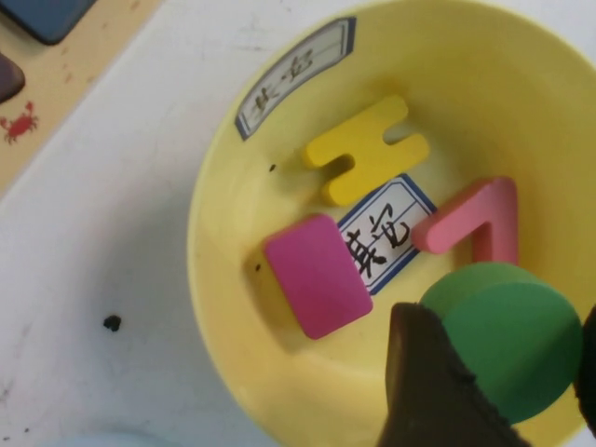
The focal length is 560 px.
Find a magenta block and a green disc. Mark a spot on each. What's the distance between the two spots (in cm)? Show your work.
Magenta block: pixel (317, 275), depth ≈ 17.2 cm
Green disc: pixel (508, 338), depth ≈ 11.4 cm
Gap in the image plane ≈ 3.7 cm
Depth gap = 17.2 − 11.4 = 5.8 cm
Distance = √(gap in the image plane² + depth gap²) = √(3.7² + 5.8²) = 6.9 cm
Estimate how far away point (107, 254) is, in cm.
18.0
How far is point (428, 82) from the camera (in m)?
0.168
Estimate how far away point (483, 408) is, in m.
0.074
